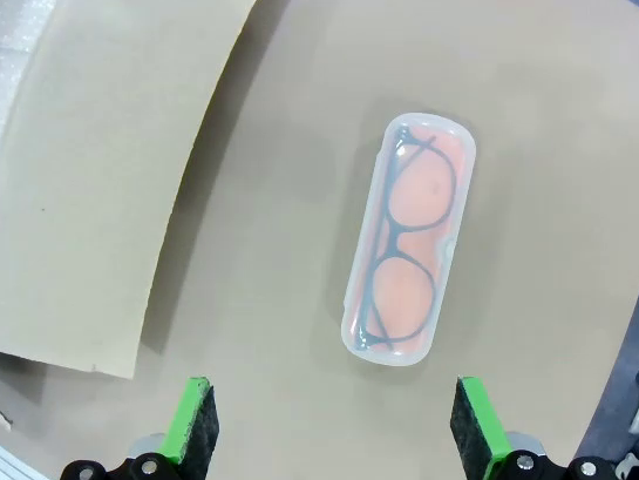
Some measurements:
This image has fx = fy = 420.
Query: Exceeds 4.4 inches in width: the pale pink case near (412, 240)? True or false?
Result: false
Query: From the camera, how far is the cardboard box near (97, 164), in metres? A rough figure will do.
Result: roughly 0.21 metres
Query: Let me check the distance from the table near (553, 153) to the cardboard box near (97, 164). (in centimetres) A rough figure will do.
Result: roughly 31 centimetres
